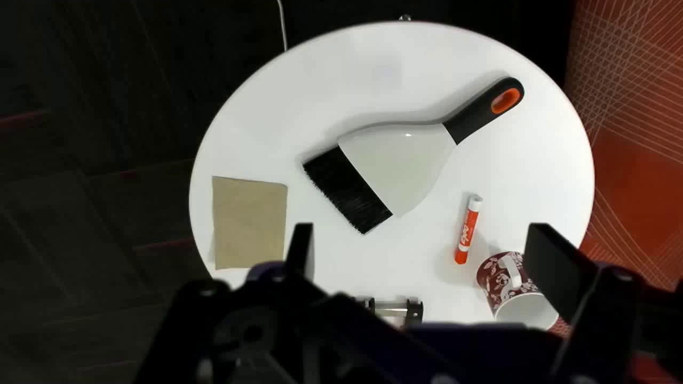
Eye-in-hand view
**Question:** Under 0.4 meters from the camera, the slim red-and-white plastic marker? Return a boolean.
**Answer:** False

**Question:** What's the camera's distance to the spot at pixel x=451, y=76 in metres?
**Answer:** About 0.478 meters

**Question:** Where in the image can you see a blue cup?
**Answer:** There isn't a blue cup in this view.

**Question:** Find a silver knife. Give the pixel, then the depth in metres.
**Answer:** I don't see the silver knife anywhere in the frame.

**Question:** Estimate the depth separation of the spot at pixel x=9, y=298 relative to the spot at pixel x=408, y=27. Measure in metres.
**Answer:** About 1.215 meters

